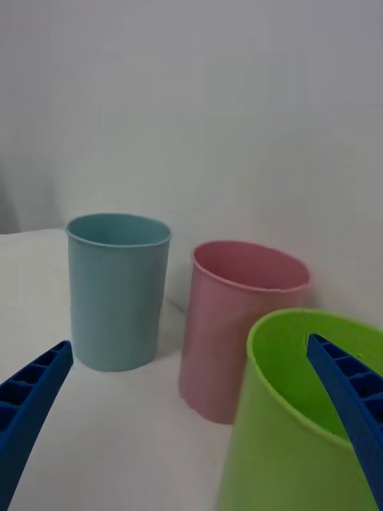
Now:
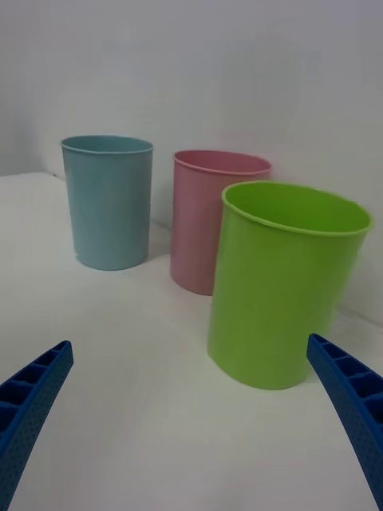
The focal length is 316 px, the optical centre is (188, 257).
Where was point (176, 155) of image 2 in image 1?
[197, 253]
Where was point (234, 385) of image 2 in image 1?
out of view
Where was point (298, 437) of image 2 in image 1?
out of view
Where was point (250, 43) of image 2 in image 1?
[291, 131]
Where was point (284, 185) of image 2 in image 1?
[331, 318]
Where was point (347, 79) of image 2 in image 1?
out of view
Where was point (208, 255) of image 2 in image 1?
[226, 380]
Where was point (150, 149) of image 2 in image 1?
[167, 239]
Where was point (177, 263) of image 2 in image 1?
[188, 377]
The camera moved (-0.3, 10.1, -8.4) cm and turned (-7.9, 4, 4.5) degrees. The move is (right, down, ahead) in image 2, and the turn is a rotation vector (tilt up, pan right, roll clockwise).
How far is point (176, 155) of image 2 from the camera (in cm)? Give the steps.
In image 1: (197, 253)
Lens distortion: small
Corrected for the turn = (197, 253) rotated by (7.9, -4, -4.5) degrees = (173, 209)
Disparity in y = 209 - 155 = 54 px
Pixels from centre = 209 - 257 = -48 px
Depth = (focal length * move down - pixels from centre * move ahead) / disparity = (316 * 10.1 - (-48) * (-8.4)) / 54 = (3191.6 - 403.2) / 54 = 2788.4 / 54 = 51.6 cm
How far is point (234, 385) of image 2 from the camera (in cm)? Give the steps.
In image 1: out of view, so can't triangulate
Estimated depth ~ 39.6 cm
